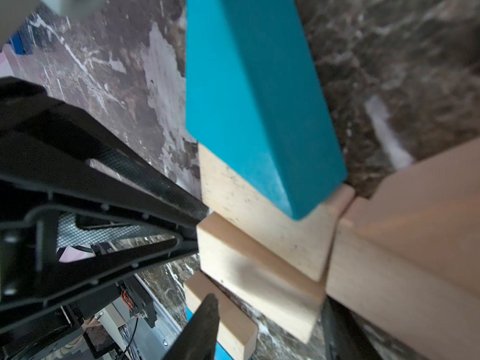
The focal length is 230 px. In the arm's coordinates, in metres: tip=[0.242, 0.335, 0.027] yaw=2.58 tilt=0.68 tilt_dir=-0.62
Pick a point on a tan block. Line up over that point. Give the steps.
Tan block: pixel (262, 275)
Going straight down, the gripper lands at: (270, 307)
Gap right in the image ~ -0.003 m
Gap up in the image ~ 0.016 m
Image right, in the arm's axes = (cos(yaw), sin(yaw)) = (cos(2.58), sin(2.58)) = (-0.846, 0.533)
Image up, in the arm's axes = (-sin(yaw), cos(yaw)) = (-0.533, -0.846)
Move = gap right * image right + gap up * image up = -0.003 * (-0.846, 0.533) + 0.016 * (-0.533, -0.846) = (-0.006, -0.015) m
Goal = tip + move = (0.242, 0.335) + (-0.006, -0.015) = (0.236, 0.320) m
Distance to move = sqrt((-0.006)**2 + (-0.015)**2) = 0.016 m
Lined up to begin with (within 0.02 m)? 0.016 < 0.02, so yes
